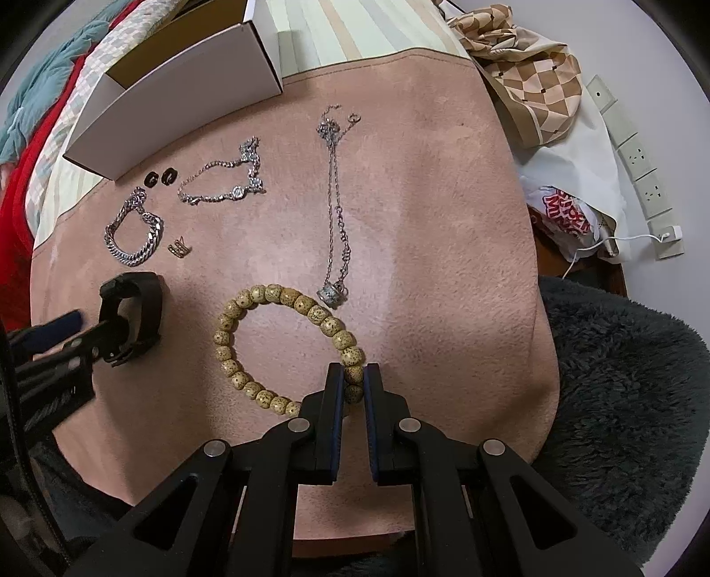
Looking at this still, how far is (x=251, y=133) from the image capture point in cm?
14.8

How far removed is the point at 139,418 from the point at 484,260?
0.250m

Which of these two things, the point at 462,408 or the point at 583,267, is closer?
the point at 462,408

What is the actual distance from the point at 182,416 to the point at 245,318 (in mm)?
83

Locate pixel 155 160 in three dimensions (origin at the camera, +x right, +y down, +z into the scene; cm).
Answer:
(-16.0, -11.5, 15.6)

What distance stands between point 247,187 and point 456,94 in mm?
153

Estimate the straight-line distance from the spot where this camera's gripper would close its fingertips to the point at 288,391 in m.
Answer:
0.036

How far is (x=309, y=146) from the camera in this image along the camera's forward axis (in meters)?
0.142

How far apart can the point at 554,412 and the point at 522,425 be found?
0.024 metres

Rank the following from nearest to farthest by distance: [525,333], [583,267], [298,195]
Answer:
[525,333] < [298,195] < [583,267]

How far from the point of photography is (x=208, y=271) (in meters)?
0.143

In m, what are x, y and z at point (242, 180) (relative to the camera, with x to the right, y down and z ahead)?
(-0.067, -0.073, 0.145)

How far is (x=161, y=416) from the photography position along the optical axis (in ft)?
0.460

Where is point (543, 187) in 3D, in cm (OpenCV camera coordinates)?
(38.9, -23.4, 42.4)

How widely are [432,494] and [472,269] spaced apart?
10.8 centimetres

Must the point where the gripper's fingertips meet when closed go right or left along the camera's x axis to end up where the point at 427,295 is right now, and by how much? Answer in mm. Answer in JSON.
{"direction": "right", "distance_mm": 35}

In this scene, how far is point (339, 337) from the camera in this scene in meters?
0.129

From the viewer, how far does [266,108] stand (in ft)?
0.487

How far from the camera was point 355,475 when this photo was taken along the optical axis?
0.411 ft

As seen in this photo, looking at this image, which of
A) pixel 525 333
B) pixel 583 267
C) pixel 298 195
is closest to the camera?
pixel 525 333

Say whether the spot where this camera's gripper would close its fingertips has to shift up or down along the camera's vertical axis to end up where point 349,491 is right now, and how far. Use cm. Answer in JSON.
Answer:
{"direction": "down", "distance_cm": 6.9}

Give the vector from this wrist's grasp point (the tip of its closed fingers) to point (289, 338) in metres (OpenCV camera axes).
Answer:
(-0.033, -0.018, 0.006)

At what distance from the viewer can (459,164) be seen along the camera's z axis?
0.133 metres

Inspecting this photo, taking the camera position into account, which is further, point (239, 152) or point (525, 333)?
point (239, 152)

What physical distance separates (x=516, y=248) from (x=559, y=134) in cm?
52.2

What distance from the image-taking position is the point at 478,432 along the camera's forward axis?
11.8cm
